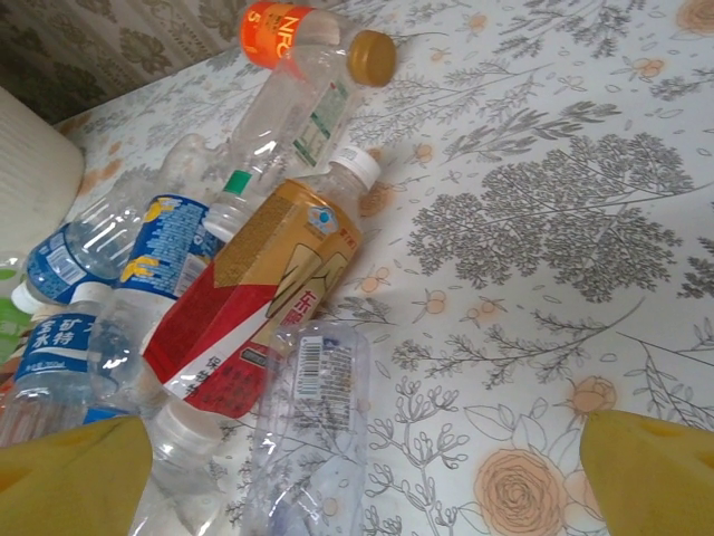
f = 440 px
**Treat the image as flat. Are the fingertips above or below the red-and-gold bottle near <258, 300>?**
Below

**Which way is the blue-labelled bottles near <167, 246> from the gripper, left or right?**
left

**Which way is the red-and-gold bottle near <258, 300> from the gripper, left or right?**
left

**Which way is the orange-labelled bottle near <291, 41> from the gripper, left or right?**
left

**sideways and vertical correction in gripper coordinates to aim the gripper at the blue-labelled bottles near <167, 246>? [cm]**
left by 13.5 and down by 4.4

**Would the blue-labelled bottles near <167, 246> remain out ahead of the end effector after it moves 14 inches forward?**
No

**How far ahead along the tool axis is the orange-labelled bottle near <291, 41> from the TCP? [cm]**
33.7

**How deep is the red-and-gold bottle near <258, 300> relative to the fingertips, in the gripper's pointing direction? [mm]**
141

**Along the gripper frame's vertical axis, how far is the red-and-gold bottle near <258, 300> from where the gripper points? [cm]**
down by 4.6

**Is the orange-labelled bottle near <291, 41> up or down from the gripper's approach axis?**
up

